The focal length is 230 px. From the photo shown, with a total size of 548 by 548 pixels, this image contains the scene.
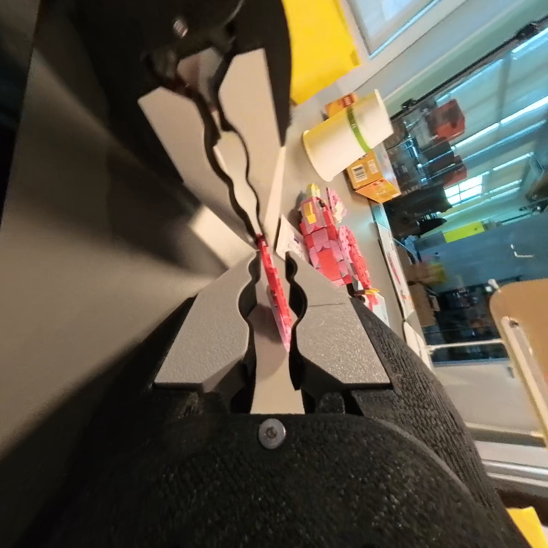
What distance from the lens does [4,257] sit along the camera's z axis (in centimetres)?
8.6

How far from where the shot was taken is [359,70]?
2804mm

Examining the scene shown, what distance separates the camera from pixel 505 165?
4572 millimetres

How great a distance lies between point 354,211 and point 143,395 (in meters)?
0.475

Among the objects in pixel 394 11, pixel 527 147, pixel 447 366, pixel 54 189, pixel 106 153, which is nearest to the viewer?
pixel 54 189

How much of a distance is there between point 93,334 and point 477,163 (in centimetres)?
664.3

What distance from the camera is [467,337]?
3.530 m

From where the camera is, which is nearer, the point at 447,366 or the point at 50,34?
the point at 50,34

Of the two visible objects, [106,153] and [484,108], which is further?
[484,108]

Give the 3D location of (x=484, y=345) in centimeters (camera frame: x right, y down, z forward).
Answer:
(304.8, 103.7, 333.4)

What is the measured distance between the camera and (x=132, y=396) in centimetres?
6.1

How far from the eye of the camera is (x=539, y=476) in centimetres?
274.1

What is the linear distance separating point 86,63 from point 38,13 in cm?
2.5

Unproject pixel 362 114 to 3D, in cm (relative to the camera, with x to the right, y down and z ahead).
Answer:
(12.0, -21.6, 31.1)

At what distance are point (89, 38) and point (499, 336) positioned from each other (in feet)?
15.401

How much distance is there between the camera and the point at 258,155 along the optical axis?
12.6 centimetres

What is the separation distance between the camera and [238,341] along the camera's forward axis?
0.076 m

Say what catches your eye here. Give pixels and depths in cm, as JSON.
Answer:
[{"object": "orange box", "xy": [370, 177], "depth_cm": 46.7}, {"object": "yellow bin", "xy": [320, 44], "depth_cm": 28.9}, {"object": "paper cup", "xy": [347, 136], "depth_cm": 32.6}]
